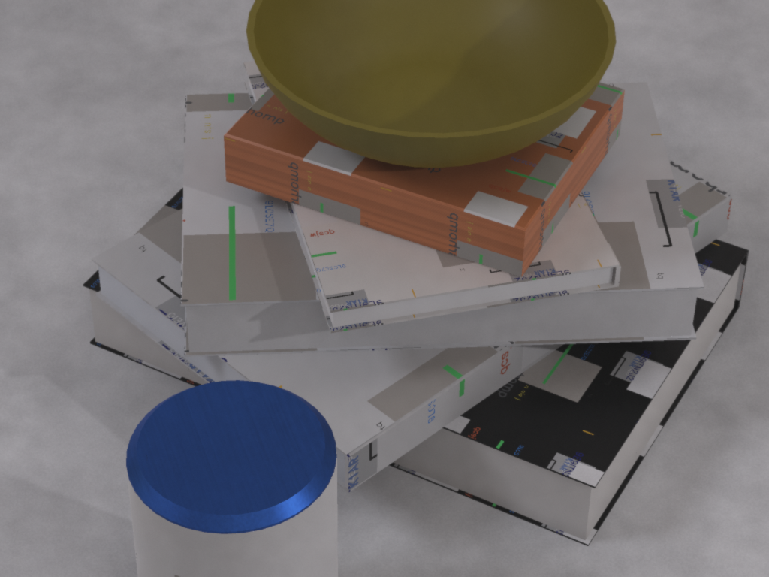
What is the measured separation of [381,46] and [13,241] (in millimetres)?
218

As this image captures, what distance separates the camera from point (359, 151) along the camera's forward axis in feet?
2.515

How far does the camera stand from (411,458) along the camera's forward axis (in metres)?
0.832

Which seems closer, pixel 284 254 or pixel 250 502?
pixel 250 502

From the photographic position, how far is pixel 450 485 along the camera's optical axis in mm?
830

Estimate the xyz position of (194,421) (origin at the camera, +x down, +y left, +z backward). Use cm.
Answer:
(4.7, 6.7, -70.3)

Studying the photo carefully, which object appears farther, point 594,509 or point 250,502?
point 594,509

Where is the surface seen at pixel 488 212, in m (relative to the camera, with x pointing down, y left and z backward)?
(-0.030, -0.041, -0.775)

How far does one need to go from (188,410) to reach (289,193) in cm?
13.9

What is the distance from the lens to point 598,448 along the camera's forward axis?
0.800 m

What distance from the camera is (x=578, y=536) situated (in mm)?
808

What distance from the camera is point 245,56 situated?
1.069 metres

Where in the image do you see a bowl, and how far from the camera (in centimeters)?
(432, 71), 84.0 centimeters

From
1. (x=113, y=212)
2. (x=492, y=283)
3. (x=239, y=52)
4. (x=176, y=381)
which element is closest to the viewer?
(x=492, y=283)

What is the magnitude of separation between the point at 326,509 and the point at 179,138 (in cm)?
36.4

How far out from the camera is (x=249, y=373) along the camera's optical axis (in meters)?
0.800

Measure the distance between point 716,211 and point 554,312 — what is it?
0.402 ft

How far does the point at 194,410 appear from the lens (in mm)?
707
